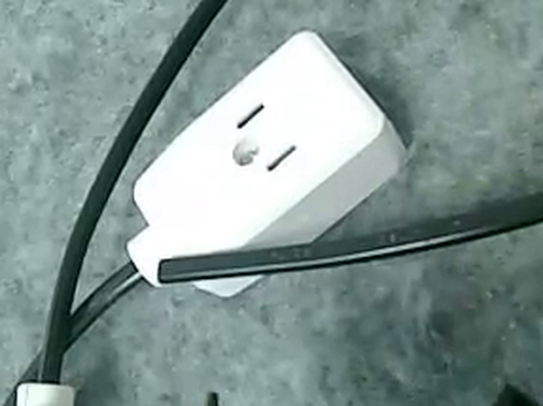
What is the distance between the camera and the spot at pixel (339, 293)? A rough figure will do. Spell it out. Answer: one hundred sixty-five millimetres
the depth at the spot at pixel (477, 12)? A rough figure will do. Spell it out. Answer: one hundred seventy-four millimetres
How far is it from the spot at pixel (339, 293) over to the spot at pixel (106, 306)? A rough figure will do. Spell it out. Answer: fifty-three millimetres
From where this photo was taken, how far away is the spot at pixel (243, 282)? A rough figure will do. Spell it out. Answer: one hundred seventy-one millimetres
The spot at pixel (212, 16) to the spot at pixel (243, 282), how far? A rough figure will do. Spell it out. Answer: sixty-four millimetres
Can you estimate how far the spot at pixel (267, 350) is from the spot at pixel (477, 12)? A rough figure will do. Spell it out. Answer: seventy-nine millimetres
